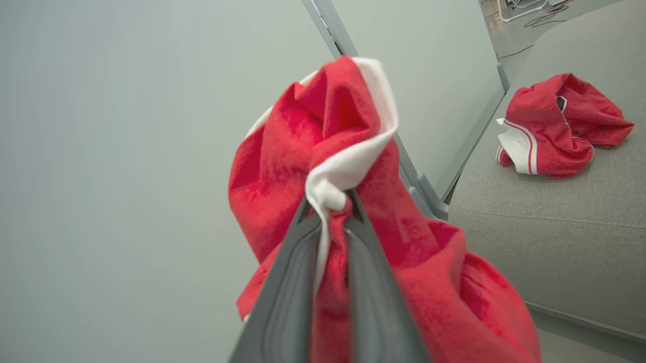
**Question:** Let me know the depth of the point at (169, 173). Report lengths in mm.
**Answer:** about 427 millimetres

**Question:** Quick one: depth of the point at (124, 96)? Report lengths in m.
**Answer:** about 0.391 metres

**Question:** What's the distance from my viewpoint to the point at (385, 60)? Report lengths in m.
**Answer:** about 0.765 metres

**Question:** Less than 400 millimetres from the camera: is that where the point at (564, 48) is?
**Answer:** no

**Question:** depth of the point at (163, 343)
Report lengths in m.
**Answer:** about 0.410 metres

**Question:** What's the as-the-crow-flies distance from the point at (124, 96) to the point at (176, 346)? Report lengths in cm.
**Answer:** about 44.7 centimetres

